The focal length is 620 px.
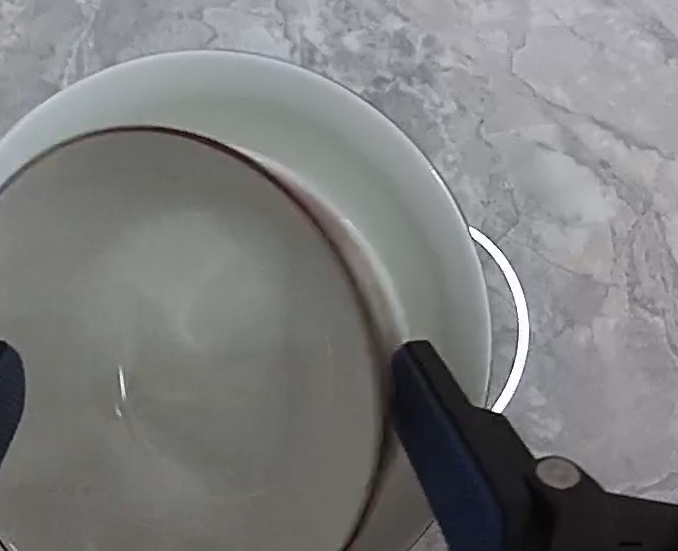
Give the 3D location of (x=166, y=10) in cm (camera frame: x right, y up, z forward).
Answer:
(-6.6, 10.5, 22.0)

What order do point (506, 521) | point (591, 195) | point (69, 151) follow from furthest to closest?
point (591, 195), point (69, 151), point (506, 521)

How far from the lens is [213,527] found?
13.2 cm

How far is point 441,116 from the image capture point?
214 millimetres

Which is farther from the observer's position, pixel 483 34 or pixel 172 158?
pixel 483 34

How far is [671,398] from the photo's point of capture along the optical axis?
0.206 m

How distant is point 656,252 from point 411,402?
0.477ft

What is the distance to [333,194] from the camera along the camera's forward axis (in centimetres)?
15.4

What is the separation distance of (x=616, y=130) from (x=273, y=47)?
135 millimetres

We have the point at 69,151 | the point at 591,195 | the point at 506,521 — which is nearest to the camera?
the point at 506,521

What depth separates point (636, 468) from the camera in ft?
0.673

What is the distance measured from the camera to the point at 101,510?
5.30 inches

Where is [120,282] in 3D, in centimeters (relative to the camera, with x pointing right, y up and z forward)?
(-5.1, -0.2, 13.8)

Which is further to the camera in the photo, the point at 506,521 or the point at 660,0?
the point at 660,0

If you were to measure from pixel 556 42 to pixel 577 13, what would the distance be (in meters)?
0.017

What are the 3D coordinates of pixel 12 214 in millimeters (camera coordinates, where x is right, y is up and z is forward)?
(-77, 13, 130)

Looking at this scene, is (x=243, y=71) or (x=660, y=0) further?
(x=660, y=0)

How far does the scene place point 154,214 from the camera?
0.134m

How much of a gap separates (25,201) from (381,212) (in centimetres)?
8.7

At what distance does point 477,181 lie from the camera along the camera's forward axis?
8.37 inches

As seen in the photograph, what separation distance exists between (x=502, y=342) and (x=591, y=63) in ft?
0.358

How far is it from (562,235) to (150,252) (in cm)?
14.5

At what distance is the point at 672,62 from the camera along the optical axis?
8.36 inches
